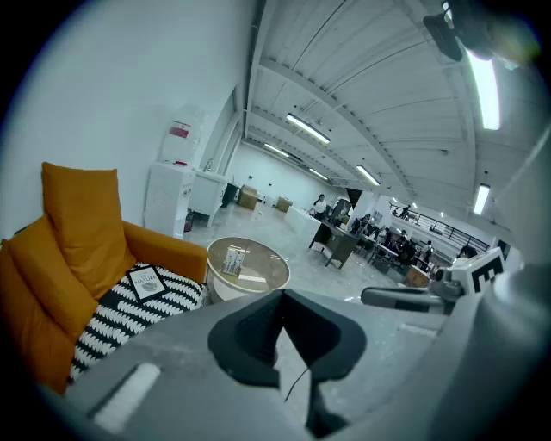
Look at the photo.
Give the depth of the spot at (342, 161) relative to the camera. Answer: 12.6 feet
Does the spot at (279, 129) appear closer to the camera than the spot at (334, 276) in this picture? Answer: nope
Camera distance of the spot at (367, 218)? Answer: 12.6 feet
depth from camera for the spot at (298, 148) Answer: 15.5 feet
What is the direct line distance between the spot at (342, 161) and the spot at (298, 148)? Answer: 6.1 feet
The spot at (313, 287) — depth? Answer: 5.1 feet
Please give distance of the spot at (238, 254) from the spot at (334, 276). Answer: 6.5 feet
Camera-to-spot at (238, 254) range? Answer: 2.1 feet
